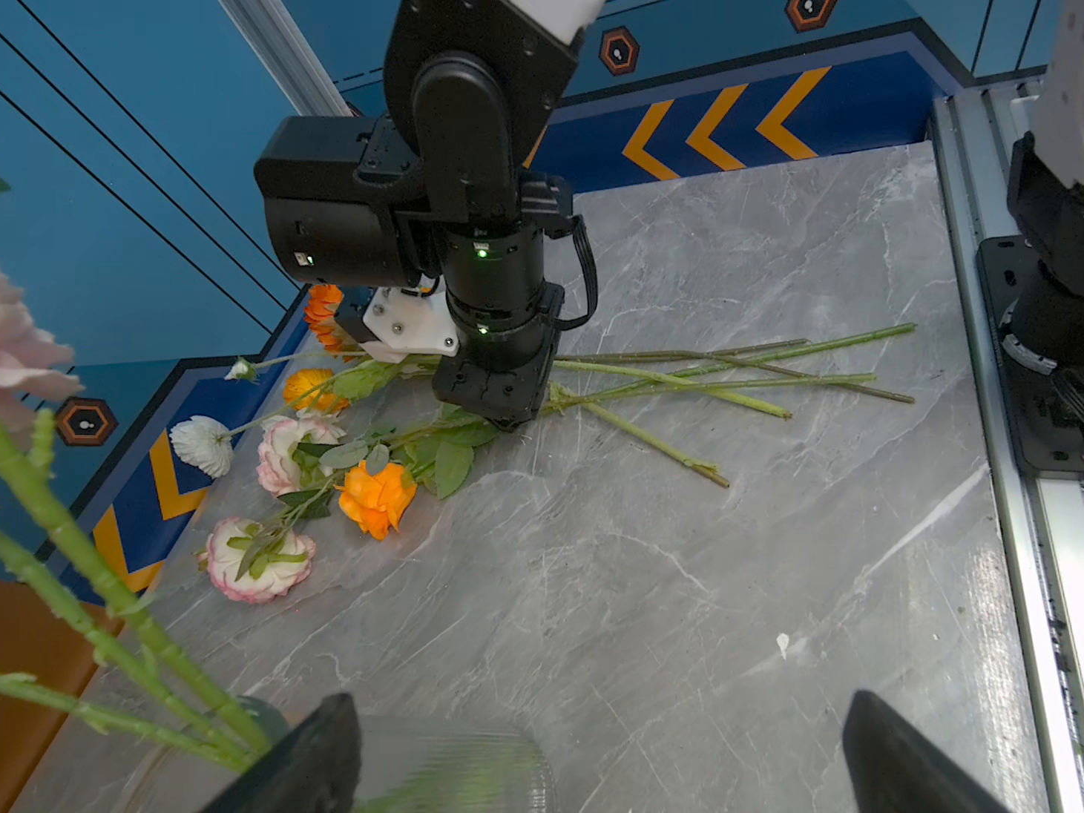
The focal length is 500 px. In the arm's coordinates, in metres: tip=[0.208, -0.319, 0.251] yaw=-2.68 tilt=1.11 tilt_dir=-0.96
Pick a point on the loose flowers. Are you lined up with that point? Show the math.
Loose flowers: at (371, 493)
Where the gripper would land if lowered vertically: (724, 783)
Gap right in the picture: about -0.258 m
Gap up in the picture: about 0.195 m
Picture right, in the arm's axes = (cos(yaw), sin(yaw)) = (cos(-2.68), sin(-2.68)) = (-0.895, -0.445)
Picture up, in the arm's axes = (-sin(yaw), cos(yaw)) = (0.445, -0.895)
Move = gap right * picture right + gap up * picture up = -0.258 * (-0.895, -0.445) + 0.195 * (0.445, -0.895) = (0.318, -0.060) m
New position = tip + move = (0.208, -0.319) + (0.318, -0.060) = (0.526, -0.379) m
Length of the move = sqrt(0.318^2 + (-0.060)^2) = 0.324 m
Lined up (within 0.02 m)? 0.324 >= 0.02, so no
